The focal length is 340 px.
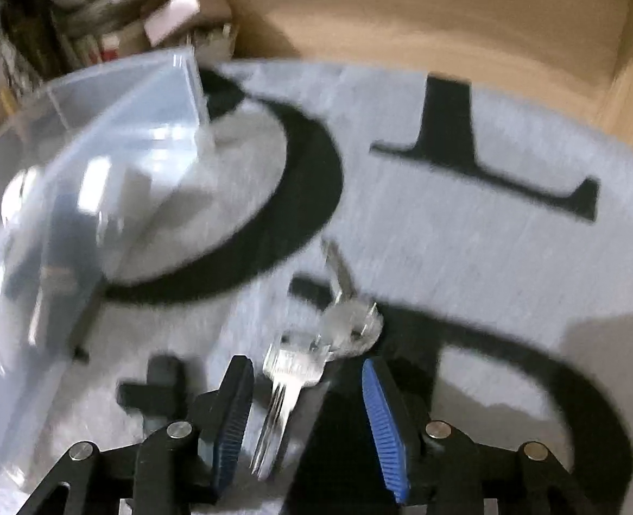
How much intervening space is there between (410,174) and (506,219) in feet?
0.206

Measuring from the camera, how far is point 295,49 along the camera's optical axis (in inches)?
13.16

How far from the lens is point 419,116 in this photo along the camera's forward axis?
231 millimetres

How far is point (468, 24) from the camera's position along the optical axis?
25.4 centimetres

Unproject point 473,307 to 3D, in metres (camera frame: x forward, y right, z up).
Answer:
(0.136, 0.070, -0.021)

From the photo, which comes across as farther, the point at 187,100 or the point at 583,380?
the point at 187,100

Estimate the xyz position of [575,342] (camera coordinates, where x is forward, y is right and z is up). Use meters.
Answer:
(0.120, 0.123, -0.037)

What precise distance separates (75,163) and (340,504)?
170mm

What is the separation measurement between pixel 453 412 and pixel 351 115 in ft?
0.675

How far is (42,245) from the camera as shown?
10.3 cm

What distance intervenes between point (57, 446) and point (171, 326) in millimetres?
84

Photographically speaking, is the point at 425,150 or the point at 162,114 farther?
the point at 425,150

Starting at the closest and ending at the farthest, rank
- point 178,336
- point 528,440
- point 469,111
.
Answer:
point 528,440, point 178,336, point 469,111

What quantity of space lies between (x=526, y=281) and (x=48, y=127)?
362mm

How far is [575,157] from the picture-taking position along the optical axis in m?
0.197

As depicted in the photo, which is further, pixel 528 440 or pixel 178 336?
pixel 178 336

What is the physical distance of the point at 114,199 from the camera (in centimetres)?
14.5

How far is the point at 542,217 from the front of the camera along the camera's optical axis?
0.168 m

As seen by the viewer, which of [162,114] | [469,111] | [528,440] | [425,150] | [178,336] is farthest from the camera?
[469,111]

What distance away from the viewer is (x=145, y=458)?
0.193ft

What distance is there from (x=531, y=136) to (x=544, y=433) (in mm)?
216

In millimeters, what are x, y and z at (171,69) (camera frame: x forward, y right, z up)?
(155, -80, 108)

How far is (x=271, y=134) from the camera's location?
22.3cm
